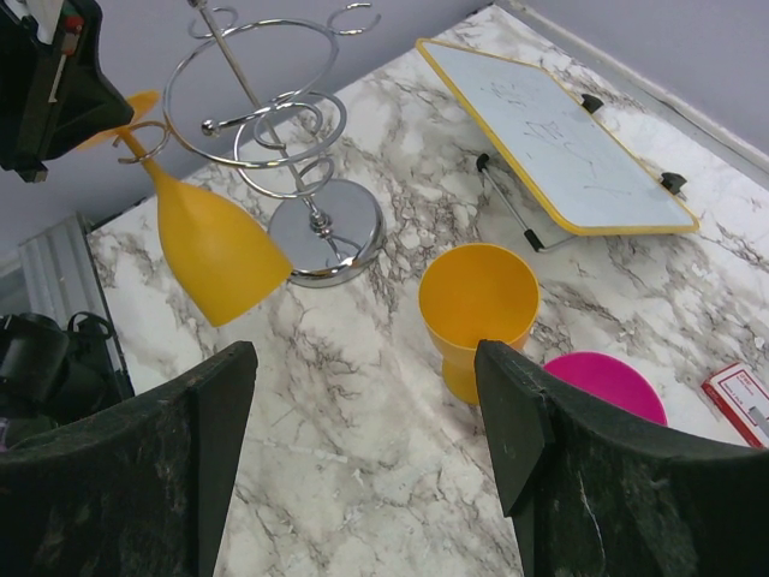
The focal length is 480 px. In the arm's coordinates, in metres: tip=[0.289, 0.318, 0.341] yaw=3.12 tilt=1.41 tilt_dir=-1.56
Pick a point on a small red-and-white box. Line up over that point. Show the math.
Small red-and-white box: pixel (735, 390)
Where the gripper would land: (436, 487)
Gap right in the picture ≈ 0.266 m
Gap up in the picture ≈ 0.065 m
Picture right, in the arm's axes = (cos(yaw), sin(yaw)) = (cos(3.12), sin(3.12)) = (-1.000, 0.022)
Picture up, in the arm's axes = (-sin(yaw), cos(yaw)) = (-0.022, -1.000)
Move = gap right × picture right + gap up × picture up = 0.266 × (-1.000, 0.022) + 0.065 × (-0.022, -1.000) = (-0.267, -0.059) m
Goal = tip + move = (0.289, 0.318) + (-0.267, -0.059) = (0.022, 0.259) m
Length of the move = √((-0.267)² + (-0.059)²) = 0.273 m
Lined up before the move (within 0.02 m)? 0.273 ≥ 0.02, so no
